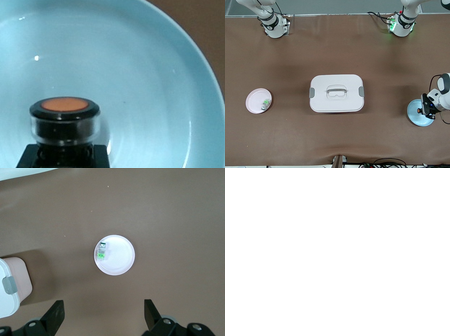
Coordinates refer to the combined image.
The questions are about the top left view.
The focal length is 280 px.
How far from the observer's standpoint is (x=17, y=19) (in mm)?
157

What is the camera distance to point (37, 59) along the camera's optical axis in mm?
165

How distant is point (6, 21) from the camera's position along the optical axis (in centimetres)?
15.7

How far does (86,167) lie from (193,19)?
0.105 metres

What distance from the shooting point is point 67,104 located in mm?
143

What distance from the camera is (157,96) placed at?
0.171m

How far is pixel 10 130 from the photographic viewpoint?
0.172 meters

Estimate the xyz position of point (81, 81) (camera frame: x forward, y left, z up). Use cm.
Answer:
(16.8, 1.9, 0.1)

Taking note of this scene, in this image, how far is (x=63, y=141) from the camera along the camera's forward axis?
5.05 inches

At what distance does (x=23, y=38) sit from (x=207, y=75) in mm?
107

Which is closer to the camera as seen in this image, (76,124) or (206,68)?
(76,124)

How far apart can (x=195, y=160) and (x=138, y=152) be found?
0.110 ft

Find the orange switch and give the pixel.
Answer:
(64, 119)

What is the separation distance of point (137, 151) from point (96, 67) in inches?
2.25

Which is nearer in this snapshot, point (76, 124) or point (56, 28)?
point (76, 124)

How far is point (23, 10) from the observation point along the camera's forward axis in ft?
0.509

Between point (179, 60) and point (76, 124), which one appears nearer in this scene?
point (76, 124)

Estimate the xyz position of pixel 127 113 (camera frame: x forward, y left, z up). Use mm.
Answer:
(173, -8, -18)
